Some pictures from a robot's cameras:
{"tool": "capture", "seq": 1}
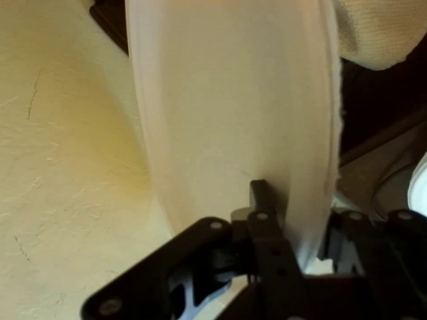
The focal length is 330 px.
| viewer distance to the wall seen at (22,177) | 15.4in |
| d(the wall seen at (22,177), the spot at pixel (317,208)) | 14.8in |
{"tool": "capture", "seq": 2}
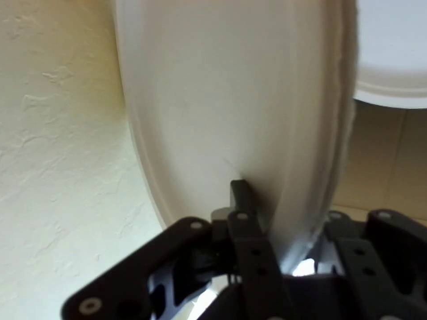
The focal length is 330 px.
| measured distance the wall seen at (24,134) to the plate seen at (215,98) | 5.7in |
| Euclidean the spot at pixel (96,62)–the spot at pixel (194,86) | 4.6in |
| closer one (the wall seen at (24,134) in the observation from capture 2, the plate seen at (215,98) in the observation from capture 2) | The plate |
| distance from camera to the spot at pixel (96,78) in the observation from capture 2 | 10.9in |
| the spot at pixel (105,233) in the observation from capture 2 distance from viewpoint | 12.0in |
